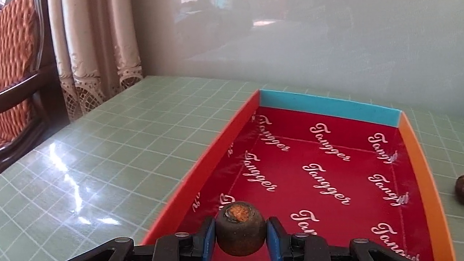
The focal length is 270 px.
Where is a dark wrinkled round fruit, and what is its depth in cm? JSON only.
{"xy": [240, 227], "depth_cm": 12.2}
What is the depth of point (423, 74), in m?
0.375
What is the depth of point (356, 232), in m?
0.189
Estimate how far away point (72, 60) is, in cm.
46.6
